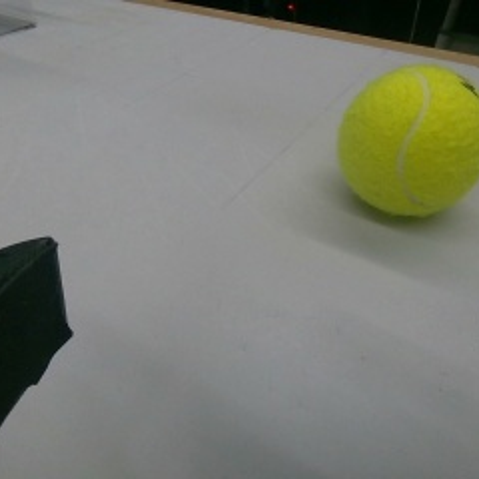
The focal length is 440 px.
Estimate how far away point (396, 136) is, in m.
0.17
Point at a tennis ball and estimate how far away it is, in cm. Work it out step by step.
Location: (418, 128)
Edge pixels: (355, 100), (476, 180)
Size in the image = √((476 − 355)² + (180 − 100)²) = 145 px
Actual size ≈ 6.0 cm
Depth = focal length × actual size / size in the image = 440 × 6.0 / 145 = 18.2 cm
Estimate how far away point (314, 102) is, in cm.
30.5
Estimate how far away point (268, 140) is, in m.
0.26
